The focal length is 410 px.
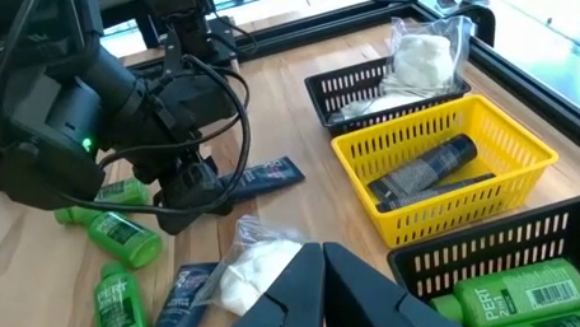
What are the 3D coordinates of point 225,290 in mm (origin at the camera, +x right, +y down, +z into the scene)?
(-49, 98, 311)

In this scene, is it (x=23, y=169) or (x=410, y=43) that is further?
(x=410, y=43)

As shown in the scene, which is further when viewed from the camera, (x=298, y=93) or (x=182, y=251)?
(x=298, y=93)

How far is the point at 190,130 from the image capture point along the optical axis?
0.358 m

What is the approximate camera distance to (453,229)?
347 mm

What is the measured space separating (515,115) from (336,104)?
0.200 meters

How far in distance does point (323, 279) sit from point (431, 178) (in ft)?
1.064

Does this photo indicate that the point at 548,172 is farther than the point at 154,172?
Yes

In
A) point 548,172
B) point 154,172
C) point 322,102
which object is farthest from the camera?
point 322,102

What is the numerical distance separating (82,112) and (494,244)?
0.291 m

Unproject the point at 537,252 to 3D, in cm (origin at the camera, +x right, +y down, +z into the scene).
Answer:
(18.0, 6.5, 29.5)

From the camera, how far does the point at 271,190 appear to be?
0.433 meters

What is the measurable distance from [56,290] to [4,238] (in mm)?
135

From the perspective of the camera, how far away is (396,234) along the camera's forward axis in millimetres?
326

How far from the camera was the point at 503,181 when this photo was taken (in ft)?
1.028

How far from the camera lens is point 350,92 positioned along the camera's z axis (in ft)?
1.673

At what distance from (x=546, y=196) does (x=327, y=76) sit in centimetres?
26.5

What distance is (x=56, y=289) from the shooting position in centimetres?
38.3

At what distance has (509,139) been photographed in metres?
0.360

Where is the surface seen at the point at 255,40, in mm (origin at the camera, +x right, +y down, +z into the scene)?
(-60, -211, 718)

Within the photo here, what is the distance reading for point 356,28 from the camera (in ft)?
2.337

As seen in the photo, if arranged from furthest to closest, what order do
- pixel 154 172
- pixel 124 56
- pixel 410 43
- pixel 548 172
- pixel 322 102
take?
pixel 124 56 → pixel 322 102 → pixel 410 43 → pixel 548 172 → pixel 154 172

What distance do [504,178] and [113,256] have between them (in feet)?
1.177
